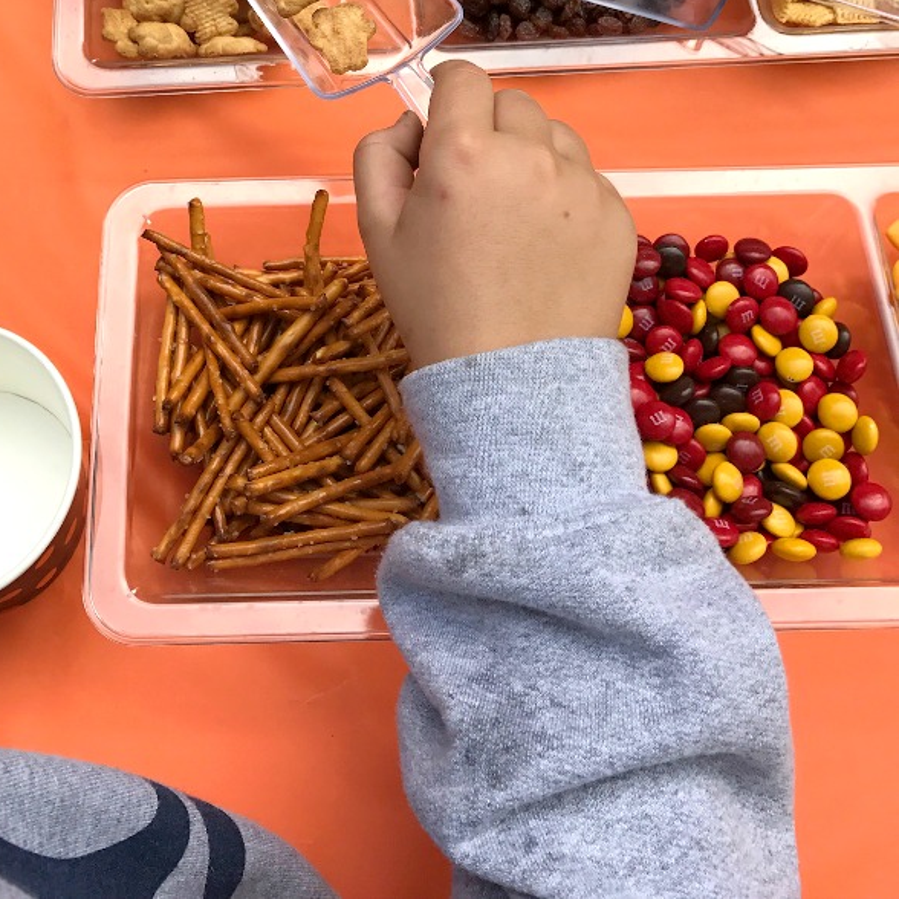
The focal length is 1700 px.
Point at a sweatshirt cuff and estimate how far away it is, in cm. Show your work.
Location: (529, 431)
Opposite edges: (413, 428), (636, 434)
Size in pixels = √((636 - 413)² + (434 - 428)²) = 223 px
Real size ≈ 6.0 cm
Distance = focal length × real size / size in pixels = 1700 × 6.0 / 223 = 45.7 cm
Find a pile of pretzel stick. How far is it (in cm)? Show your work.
Location: (282, 408)
Opposite edges: (199, 201), (321, 577)
Size in pixels = √((321 - 199)² + (577 - 201)²) = 395 px
Real size ≈ 13.2 cm
Distance = focal length × real size / size in pixels = 1700 × 13.2 / 395 = 56.8 cm
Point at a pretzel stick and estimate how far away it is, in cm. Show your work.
Location: (297, 540)
Opposite edges: (210, 554), (387, 526)
Size in pixels = √((387 - 210)² + (554 - 526)²) = 179 px
Real size ≈ 5.8 cm
Distance = focal length × real size / size in pixels = 1700 × 5.8 / 179 = 55.1 cm
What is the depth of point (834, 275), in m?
0.622
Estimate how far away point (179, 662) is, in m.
0.559
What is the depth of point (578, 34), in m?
0.649
